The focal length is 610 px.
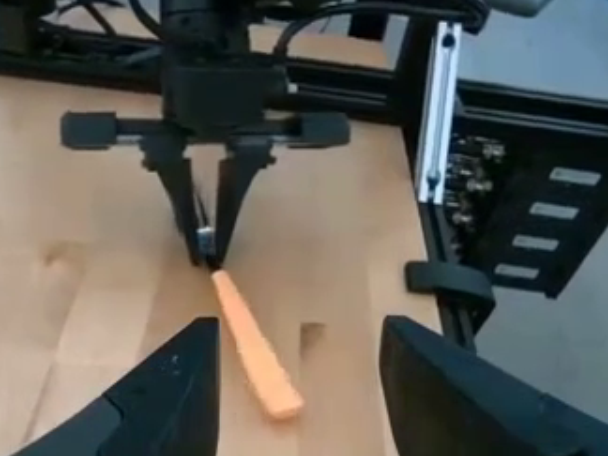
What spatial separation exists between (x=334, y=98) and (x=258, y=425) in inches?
13.25

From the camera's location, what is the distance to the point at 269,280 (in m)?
0.404

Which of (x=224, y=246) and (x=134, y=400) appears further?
(x=224, y=246)

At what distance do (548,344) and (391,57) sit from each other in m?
1.158

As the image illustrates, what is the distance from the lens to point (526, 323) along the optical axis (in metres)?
1.625

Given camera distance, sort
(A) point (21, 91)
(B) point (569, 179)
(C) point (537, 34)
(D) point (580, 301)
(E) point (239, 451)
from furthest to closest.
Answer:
(C) point (537, 34), (D) point (580, 301), (B) point (569, 179), (A) point (21, 91), (E) point (239, 451)

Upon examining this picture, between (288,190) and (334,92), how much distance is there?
0.143 meters

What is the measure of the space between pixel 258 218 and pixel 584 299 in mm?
1521

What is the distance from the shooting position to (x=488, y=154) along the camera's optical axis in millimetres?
600

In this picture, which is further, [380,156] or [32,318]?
[380,156]

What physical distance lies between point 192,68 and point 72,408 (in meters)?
0.200

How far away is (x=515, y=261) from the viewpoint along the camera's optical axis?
26.12 inches

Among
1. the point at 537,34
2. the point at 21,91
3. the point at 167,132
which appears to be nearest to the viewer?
the point at 167,132

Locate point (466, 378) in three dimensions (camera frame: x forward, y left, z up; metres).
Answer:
(0.079, -0.020, -0.019)

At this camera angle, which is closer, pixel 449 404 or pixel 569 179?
pixel 449 404

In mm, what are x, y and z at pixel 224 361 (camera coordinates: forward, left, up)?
(350, 47, -78)

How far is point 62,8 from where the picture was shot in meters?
0.544

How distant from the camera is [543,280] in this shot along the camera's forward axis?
68.0 centimetres

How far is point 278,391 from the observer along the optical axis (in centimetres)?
33.1

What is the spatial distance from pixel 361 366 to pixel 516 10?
18.98 inches

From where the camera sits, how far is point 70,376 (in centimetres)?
32.3

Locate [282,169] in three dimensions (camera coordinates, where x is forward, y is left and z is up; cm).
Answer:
(50.0, 1.9, 4.7)

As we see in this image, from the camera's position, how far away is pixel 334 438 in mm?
326
